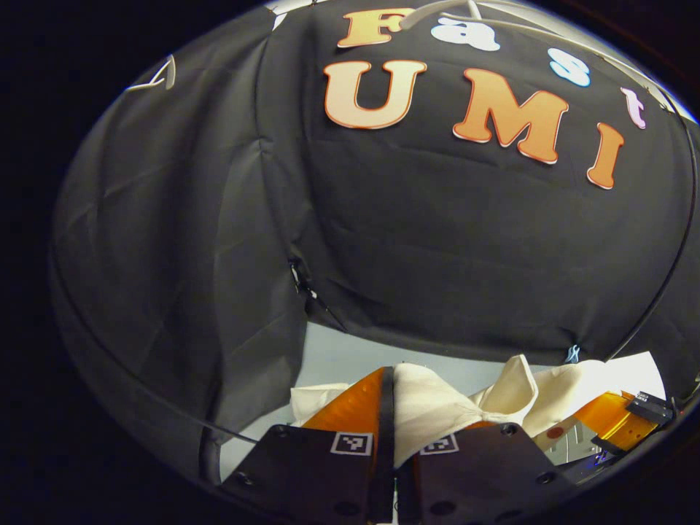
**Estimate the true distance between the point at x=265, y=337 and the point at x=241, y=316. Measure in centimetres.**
17.4 centimetres

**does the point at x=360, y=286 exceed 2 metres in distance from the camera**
no

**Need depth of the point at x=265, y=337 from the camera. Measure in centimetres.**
90.3 centimetres

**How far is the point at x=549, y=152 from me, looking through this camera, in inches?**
15.3 inches

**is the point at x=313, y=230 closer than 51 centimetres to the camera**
no

